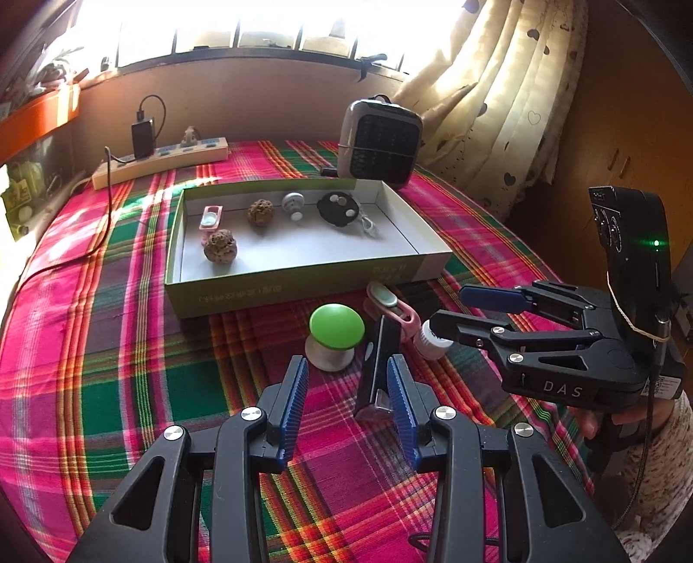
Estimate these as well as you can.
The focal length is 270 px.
Say the depth of the spot at (x=301, y=448). A rough figure will do. Answer: 13 cm.
Distance of the dark upright block at pixel (x=378, y=368) from the lens? A rough figure will do. Answer: 15 cm.
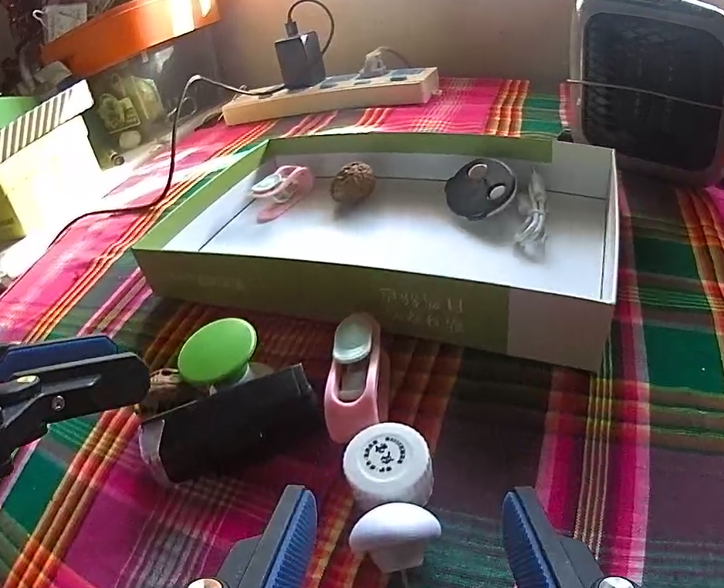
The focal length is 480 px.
Say the depth of the spot at (x=411, y=492). A rough figure will do. Answer: 13 cm.
Distance of the spot at (x=164, y=256) from the lens? A rough figure will do. Answer: 24 cm.
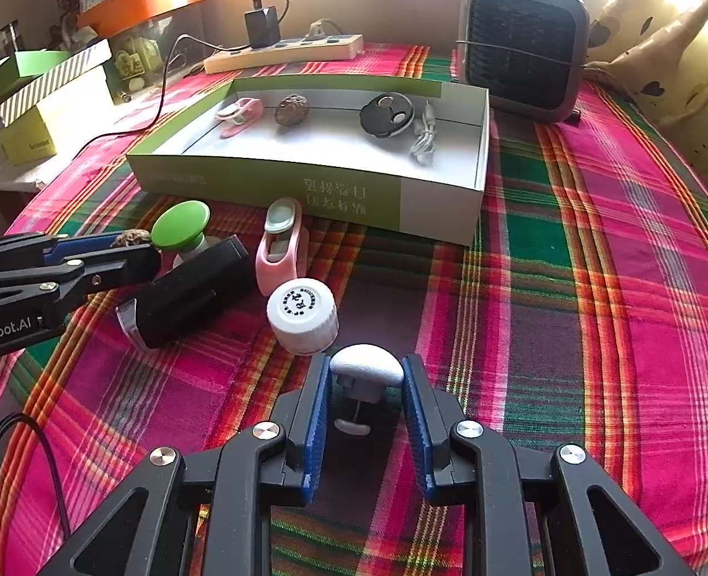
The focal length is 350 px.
Say the depth of the cap at pixel (x=302, y=315). A rough figure will do. Answer: 13 cm.
Distance of the white knob at pixel (x=366, y=365) from the lens? A rough figure will do. Answer: 11 cm.
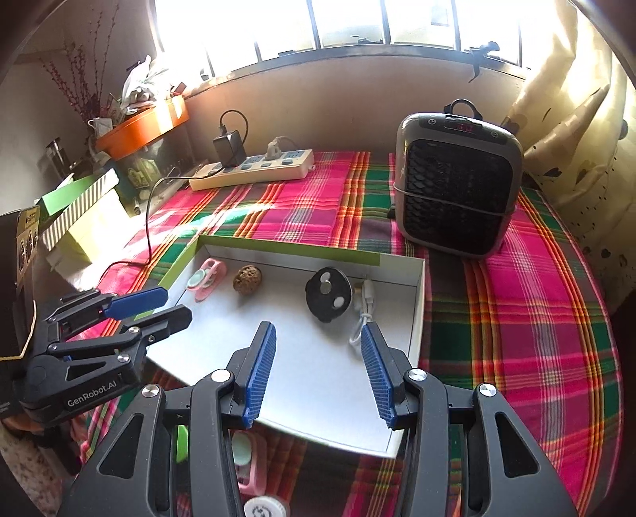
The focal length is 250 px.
Say the depth of the spot at (x=348, y=287). A rough figure will do. Answer: 19 cm.
Distance of the spot at (x=289, y=303) from the lens? A rough figure will do. Answer: 22 cm.
